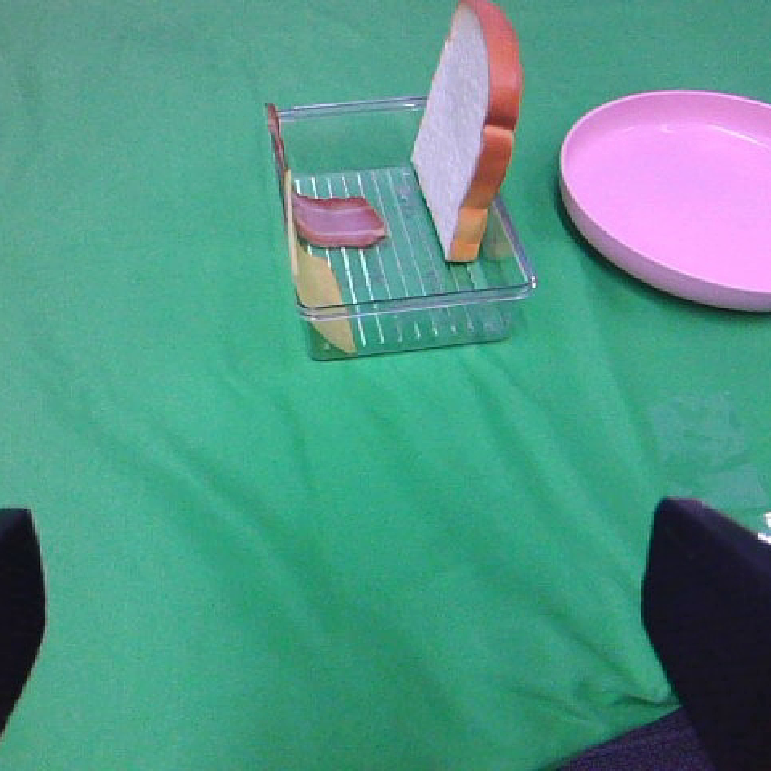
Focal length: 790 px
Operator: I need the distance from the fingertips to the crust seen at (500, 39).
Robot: about 38.1 cm
